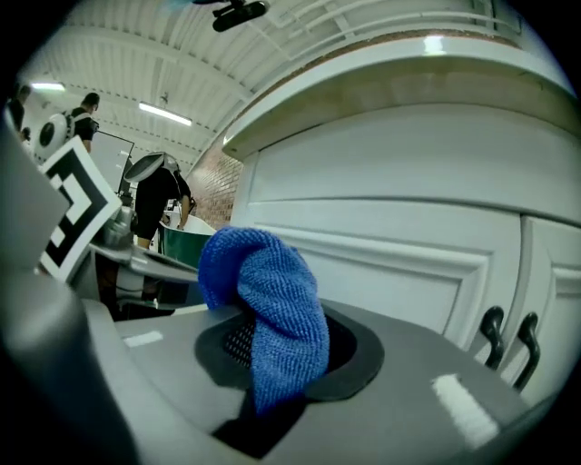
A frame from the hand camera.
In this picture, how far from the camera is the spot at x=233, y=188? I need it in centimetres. 134.4 cm
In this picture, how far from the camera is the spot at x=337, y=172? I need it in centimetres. 11.6 cm
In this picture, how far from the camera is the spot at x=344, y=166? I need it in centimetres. 11.2 cm
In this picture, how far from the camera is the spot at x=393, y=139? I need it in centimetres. 8.4 cm
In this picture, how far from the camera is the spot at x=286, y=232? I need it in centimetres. 14.6 cm
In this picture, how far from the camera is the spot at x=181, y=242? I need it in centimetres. 92.6 cm
